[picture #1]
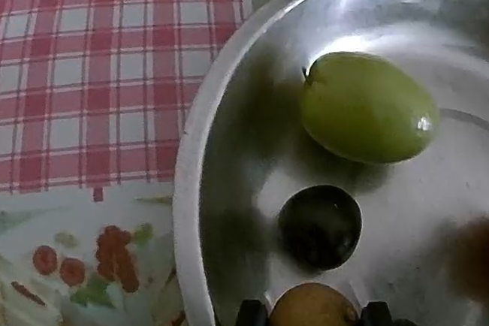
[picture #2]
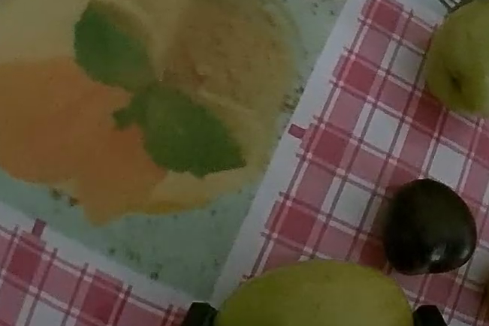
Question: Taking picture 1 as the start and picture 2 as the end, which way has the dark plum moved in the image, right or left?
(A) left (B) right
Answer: B

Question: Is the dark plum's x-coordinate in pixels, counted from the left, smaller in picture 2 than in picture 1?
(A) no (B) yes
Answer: A

